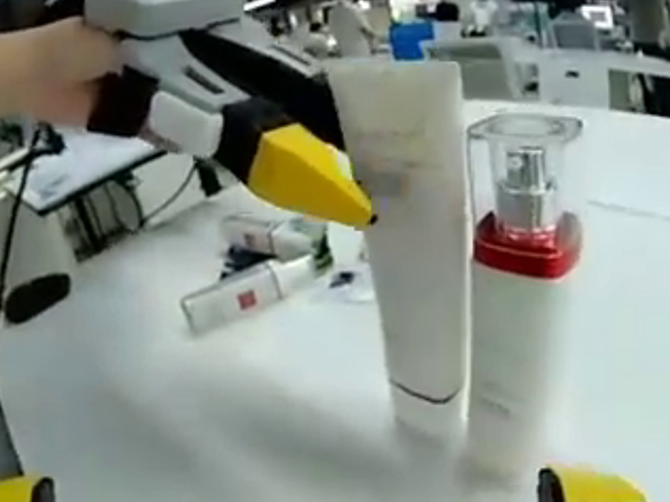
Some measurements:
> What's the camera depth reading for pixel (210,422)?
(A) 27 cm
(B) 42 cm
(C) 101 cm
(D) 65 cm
A
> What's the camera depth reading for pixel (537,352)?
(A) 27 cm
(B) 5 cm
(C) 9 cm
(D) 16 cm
D
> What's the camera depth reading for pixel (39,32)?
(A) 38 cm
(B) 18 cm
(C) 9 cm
B
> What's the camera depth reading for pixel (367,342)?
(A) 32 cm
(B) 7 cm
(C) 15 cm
A
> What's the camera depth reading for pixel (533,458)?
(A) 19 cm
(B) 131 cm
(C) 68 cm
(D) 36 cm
A
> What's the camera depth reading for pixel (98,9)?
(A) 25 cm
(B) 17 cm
B
